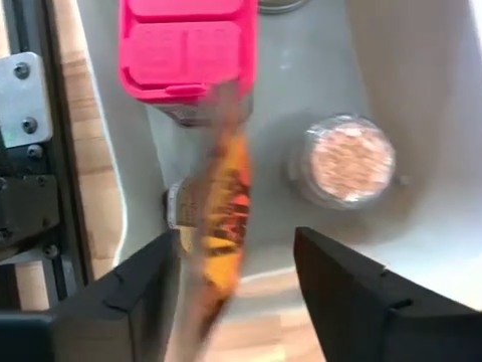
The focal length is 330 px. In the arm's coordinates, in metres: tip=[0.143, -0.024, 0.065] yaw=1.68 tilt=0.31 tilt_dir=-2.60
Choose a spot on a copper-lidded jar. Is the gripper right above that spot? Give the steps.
Copper-lidded jar: pixel (346, 161)
Where the gripper would land: (245, 206)
Error right in the image ≈ 0.040 m
Error up in the image ≈ 0.026 m
Image right, in the arm's axes = (cos(yaw), sin(yaw)) = (cos(1.68), sin(1.68)) = (-0.109, 0.994)
Image up, in the arm's axes = (-sin(yaw), cos(yaw)) = (-0.994, -0.109)
Move = error right * image right + error up * image up = 0.040 * (-0.109, 0.994) + 0.026 * (-0.994, -0.109) = (-0.030, 0.037) m
Target = tip + move = (0.143, -0.024) + (-0.030, 0.037) = (0.113, 0.013) m
Length of the move = sqrt((-0.030)^2 + 0.037^2) = 0.048 m
Lined up (within 0.02 m)? 0.048 >= 0.02, so no
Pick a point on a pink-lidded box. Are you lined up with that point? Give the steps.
Pink-lidded box: pixel (186, 45)
Where the gripper would land: (245, 206)
Error right in the image ≈ -0.017 m
Error up in the image ≈ 0.064 m
Image right, in the arm's axes = (cos(yaw), sin(yaw)) = (cos(1.68), sin(1.68)) = (-0.109, 0.994)
Image up, in the arm's axes = (-sin(yaw), cos(yaw)) = (-0.994, -0.109)
Move = error right * image right + error up * image up = -0.017 * (-0.109, 0.994) + 0.064 * (-0.994, -0.109) = (-0.062, -0.024) m
Target = tip + move = (0.143, -0.024) + (-0.062, -0.024) = (0.081, -0.048) m
Length of the move = sqrt((-0.062)^2 + (-0.024)^2) = 0.066 m
Lined up (within 0.02 m)? 0.066 >= 0.02, so no
